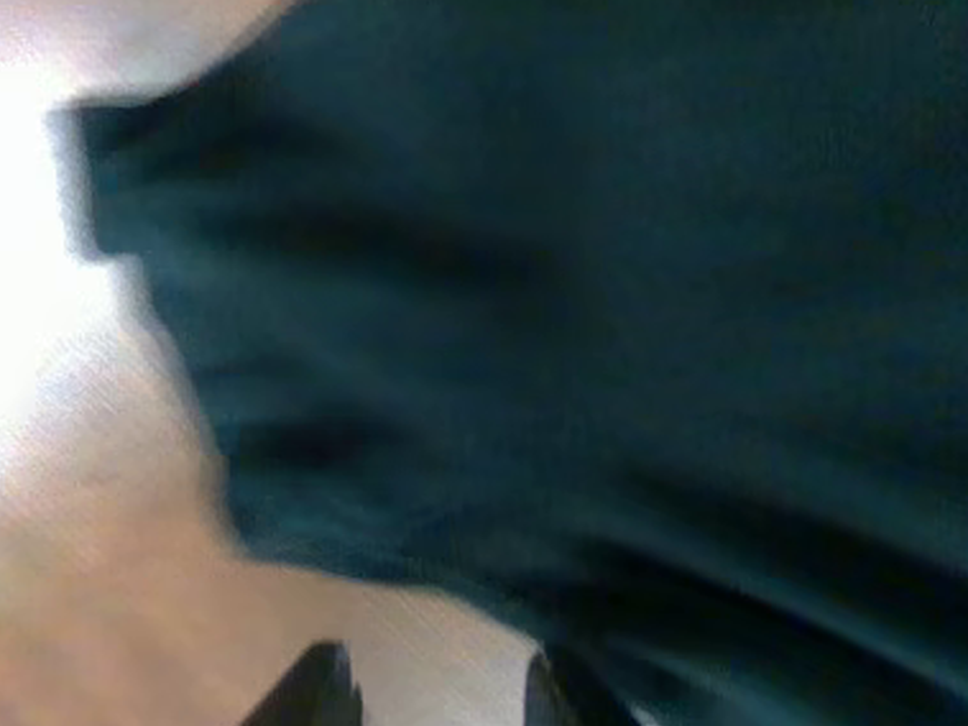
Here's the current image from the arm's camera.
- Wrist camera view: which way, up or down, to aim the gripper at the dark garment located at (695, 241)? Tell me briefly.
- Up, toward the dark garment located at (695, 241).
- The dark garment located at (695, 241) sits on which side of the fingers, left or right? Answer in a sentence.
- I'd say right.
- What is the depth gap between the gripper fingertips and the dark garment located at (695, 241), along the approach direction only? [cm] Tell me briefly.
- Estimated 9.0 centimetres.
